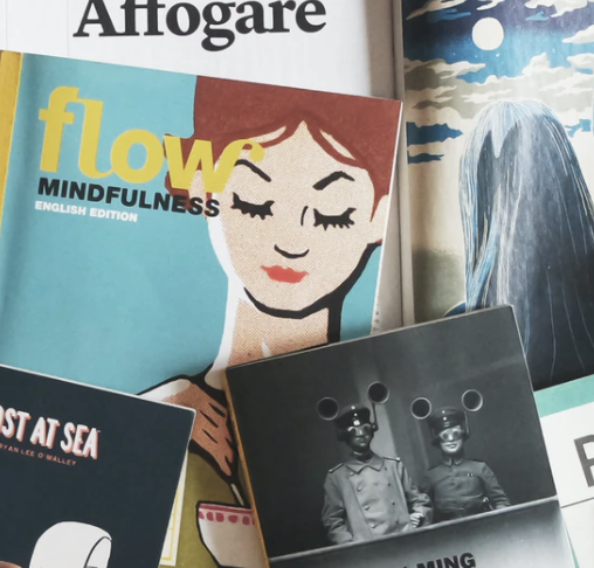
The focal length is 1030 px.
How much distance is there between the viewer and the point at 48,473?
0.64 metres

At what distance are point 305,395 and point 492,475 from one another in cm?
13

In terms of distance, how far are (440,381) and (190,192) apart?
0.21 metres

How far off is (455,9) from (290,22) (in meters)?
0.11

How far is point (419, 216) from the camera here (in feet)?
2.35

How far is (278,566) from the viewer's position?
663mm

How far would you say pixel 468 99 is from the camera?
0.72 metres

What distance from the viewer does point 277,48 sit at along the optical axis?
72 centimetres

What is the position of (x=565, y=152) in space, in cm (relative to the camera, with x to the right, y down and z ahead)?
(18, -9, 73)

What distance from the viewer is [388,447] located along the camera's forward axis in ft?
2.23

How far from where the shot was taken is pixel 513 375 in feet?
2.29

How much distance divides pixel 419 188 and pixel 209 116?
15 cm

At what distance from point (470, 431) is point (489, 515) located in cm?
6

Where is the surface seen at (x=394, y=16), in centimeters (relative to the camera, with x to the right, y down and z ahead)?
(7, -18, 73)

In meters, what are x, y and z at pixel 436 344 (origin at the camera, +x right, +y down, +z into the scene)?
(0.09, 0.04, 0.69)

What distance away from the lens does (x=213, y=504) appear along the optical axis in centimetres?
67

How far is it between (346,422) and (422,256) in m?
0.13

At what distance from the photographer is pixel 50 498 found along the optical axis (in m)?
0.64
